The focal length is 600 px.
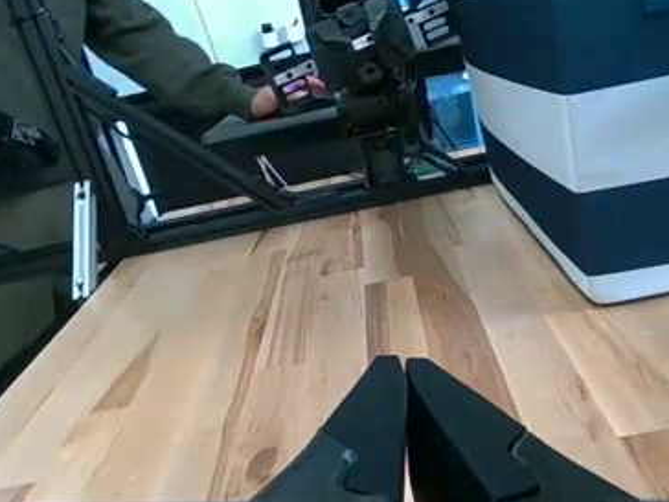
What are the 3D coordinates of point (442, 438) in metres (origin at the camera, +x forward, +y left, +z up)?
(0.074, -0.014, -0.024)

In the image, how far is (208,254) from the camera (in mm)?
730

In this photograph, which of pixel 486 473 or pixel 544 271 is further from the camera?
pixel 544 271

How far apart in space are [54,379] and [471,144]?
583 mm

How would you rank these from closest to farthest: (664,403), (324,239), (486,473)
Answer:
(486,473)
(664,403)
(324,239)

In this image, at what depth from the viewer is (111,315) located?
2.062 feet

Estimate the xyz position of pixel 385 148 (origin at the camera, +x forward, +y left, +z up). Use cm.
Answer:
(72.6, -6.2, 12.4)

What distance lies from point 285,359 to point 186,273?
272 millimetres

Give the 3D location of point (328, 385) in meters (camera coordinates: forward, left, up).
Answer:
(0.419, 0.004, -0.095)

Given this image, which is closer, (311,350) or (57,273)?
(311,350)

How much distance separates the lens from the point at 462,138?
815 mm

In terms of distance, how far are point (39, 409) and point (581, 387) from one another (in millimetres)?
410

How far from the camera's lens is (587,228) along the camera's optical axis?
1.294ft

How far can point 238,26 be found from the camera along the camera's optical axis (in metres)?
3.395

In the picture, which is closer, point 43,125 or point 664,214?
point 664,214

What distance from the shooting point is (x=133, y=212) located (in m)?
0.794

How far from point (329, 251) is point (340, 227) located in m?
0.068

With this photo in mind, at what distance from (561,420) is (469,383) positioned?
0.219 ft

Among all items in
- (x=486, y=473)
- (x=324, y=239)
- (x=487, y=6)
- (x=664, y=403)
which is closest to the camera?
(x=486, y=473)

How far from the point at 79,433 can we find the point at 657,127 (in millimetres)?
443

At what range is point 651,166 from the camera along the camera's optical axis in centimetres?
37.0

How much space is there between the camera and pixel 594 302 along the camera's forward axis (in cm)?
43.2

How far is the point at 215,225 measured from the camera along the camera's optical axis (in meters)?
0.780
